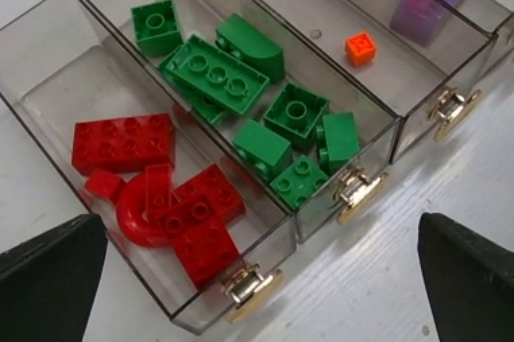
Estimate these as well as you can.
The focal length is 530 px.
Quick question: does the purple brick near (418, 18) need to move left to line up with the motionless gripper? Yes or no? yes
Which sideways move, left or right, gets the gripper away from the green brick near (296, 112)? left
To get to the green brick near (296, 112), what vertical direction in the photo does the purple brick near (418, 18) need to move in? down
